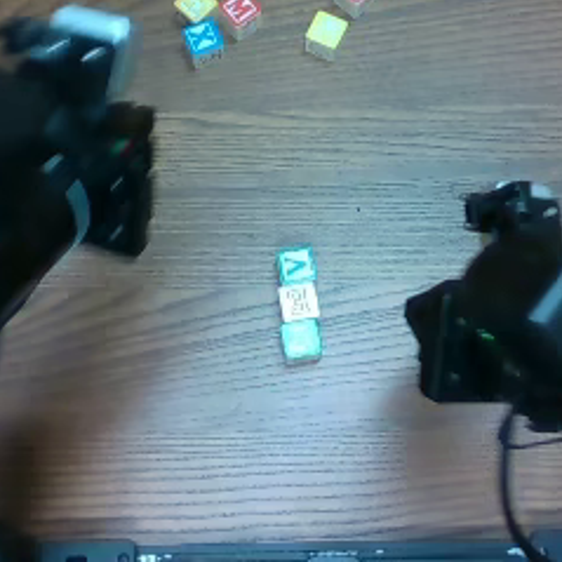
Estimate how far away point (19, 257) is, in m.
0.510
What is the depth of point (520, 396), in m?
0.583
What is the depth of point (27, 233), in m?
0.518
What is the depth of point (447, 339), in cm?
61.5
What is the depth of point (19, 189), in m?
0.475
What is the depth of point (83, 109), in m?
0.605
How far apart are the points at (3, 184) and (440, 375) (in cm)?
28.6
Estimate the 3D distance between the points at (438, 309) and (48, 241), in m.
0.229
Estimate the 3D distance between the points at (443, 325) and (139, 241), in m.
0.180
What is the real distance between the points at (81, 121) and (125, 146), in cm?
3.6
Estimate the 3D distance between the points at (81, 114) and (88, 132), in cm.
3.2
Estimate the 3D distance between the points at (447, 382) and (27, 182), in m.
0.282
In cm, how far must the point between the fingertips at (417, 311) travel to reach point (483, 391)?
10.4
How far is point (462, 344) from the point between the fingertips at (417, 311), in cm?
10.4
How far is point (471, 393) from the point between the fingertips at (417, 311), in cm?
10.4
